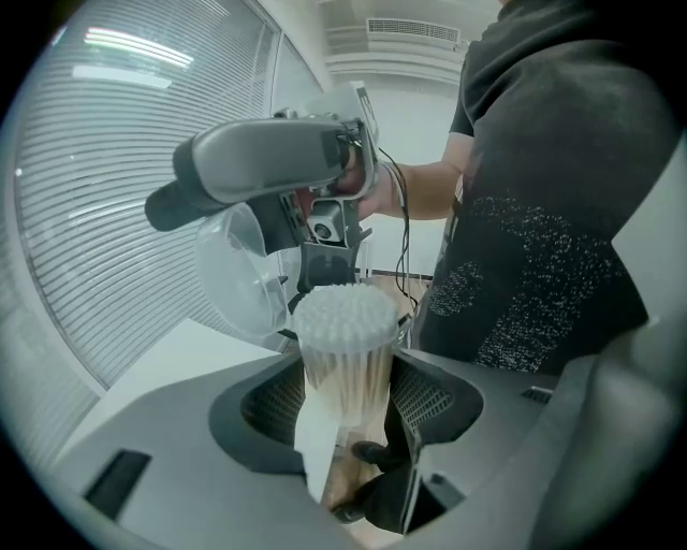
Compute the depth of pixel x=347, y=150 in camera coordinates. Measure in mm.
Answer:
110mm.
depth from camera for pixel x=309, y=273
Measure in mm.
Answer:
It's about 1254mm away.
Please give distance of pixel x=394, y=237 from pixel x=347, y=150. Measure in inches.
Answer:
They're about 84.0in apart.
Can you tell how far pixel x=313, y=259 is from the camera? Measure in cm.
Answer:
Close to 124.9cm.
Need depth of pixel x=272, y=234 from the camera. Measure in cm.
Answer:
Looks like 14.4cm.
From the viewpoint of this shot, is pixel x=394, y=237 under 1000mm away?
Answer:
No
